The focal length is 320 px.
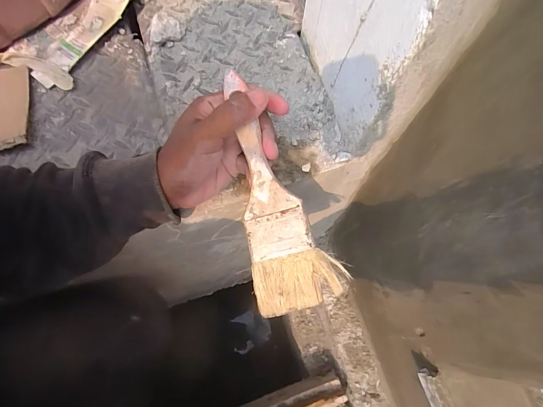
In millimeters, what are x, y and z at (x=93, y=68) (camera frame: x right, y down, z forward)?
(-204, -154, 372)

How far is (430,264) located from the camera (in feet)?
1.057

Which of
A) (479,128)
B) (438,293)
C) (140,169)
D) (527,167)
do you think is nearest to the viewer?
(527,167)

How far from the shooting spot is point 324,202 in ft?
1.384

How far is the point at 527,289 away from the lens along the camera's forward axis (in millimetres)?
220

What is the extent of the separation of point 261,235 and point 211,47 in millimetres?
254

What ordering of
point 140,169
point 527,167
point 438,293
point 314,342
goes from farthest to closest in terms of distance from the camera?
point 314,342
point 438,293
point 140,169
point 527,167

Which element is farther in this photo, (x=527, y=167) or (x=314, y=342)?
(x=314, y=342)

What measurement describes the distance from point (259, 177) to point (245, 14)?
0.255 meters

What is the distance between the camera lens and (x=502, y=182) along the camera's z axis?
22.0 centimetres

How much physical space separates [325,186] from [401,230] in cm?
9.8

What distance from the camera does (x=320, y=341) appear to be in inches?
24.28

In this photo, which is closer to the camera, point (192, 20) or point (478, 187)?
point (478, 187)

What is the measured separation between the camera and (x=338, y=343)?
54.9 centimetres

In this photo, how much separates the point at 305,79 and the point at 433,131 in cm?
15.1

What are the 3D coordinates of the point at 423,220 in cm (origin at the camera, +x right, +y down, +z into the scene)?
(14.7, 1.7, 31.4)

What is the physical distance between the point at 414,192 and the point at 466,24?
16.0 cm

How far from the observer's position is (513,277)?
0.228 meters

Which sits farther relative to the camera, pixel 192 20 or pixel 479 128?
pixel 192 20

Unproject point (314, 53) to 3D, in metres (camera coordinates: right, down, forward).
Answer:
(0.046, -0.163, 0.352)

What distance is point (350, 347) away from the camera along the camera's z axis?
0.543 m

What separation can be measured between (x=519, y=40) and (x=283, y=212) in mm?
174

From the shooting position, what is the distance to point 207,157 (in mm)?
247
